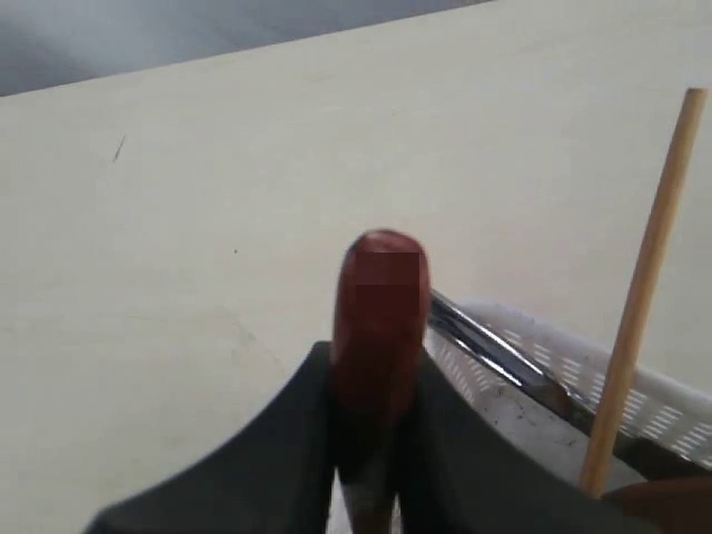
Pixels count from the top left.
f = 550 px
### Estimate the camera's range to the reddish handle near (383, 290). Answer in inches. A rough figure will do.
3 inches

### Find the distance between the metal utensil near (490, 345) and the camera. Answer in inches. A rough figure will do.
7 inches

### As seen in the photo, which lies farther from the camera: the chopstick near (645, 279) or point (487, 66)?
point (487, 66)

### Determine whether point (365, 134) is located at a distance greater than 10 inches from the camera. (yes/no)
yes

